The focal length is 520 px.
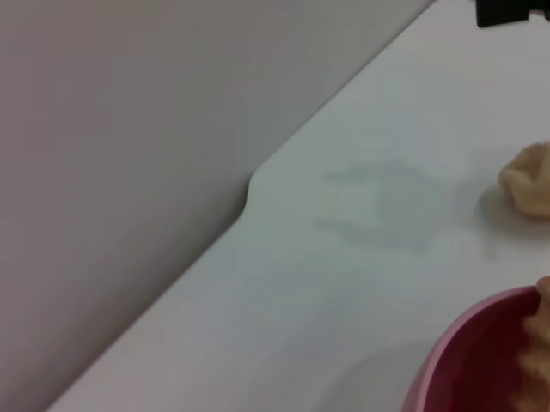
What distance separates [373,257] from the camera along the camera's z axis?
0.384 meters

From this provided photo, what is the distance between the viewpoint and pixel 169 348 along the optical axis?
1.146ft

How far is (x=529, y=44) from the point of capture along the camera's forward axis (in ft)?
1.841

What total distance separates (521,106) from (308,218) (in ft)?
0.778

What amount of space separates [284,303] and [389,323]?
0.072 metres

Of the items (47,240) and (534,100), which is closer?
(47,240)

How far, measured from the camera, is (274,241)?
1.327ft

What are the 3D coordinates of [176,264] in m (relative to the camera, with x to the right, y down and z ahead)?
(-0.074, 0.046, 0.421)

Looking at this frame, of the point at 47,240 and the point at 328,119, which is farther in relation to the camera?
the point at 328,119

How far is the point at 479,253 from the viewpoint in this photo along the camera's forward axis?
1.238 feet

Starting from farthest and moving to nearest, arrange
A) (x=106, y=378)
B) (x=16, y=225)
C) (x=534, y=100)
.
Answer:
(x=534, y=100)
(x=106, y=378)
(x=16, y=225)

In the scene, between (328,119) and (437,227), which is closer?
(437,227)

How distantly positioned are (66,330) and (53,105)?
0.155 m

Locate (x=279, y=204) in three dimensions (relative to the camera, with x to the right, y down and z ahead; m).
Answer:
(0.009, -0.003, 0.431)

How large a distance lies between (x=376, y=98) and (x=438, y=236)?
0.601ft

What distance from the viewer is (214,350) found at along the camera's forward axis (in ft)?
1.131

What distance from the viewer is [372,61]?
1.853 ft

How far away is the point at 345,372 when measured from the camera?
1.067ft

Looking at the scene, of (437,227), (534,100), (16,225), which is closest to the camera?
(16,225)

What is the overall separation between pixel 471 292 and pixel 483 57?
303 millimetres

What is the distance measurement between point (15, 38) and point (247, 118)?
0.663 ft

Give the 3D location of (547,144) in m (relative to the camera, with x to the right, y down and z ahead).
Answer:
(0.198, -0.045, 0.377)

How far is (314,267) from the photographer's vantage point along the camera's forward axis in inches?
15.10
